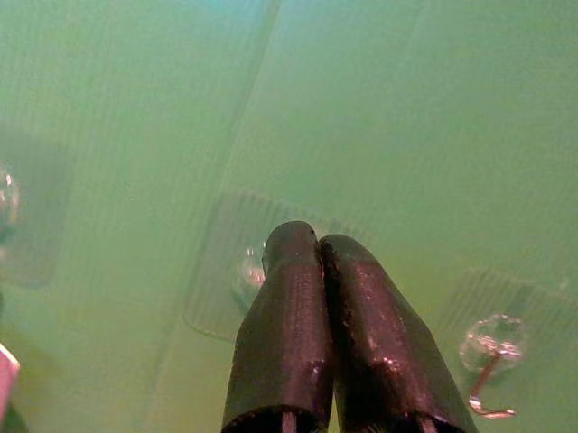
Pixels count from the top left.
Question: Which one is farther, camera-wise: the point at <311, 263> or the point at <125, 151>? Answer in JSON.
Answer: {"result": "point at <125, 151>"}

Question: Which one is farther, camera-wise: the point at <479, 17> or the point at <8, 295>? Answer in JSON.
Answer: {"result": "point at <8, 295>"}

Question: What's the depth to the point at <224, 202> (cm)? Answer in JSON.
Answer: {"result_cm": 13.7}

